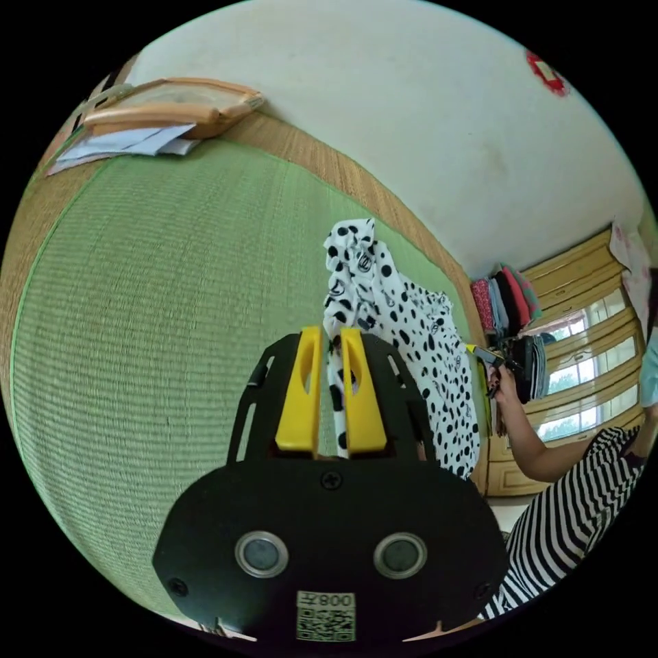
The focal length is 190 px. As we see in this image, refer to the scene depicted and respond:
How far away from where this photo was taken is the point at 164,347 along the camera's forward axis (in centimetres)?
12.0

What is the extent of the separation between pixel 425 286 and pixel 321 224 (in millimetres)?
344

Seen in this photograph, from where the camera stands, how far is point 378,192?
0.503 m

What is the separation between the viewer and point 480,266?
1022 millimetres

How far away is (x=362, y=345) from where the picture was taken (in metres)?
0.105

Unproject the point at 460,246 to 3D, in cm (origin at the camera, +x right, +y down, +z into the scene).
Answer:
(72.5, -49.6, 86.6)

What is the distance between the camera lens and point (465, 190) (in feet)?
1.775

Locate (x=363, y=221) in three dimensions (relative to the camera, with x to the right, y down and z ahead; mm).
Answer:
(54, -191, 288)

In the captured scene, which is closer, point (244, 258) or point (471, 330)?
point (244, 258)

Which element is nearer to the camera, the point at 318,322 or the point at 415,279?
the point at 318,322

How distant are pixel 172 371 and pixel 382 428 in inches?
6.15

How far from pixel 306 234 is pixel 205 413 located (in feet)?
0.839

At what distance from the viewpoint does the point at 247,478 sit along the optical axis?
45 millimetres

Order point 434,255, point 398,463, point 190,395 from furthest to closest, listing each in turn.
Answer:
point 434,255
point 190,395
point 398,463

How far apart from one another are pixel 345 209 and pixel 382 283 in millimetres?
177

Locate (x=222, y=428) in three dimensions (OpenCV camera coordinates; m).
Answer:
(-0.090, 0.077, 0.132)

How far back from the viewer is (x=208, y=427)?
0.125m

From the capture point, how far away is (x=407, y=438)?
62 millimetres

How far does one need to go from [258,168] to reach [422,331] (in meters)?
0.437

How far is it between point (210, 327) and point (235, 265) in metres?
0.074

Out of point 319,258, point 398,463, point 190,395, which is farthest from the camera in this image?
point 319,258

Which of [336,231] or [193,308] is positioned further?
[336,231]

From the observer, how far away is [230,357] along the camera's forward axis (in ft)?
0.508
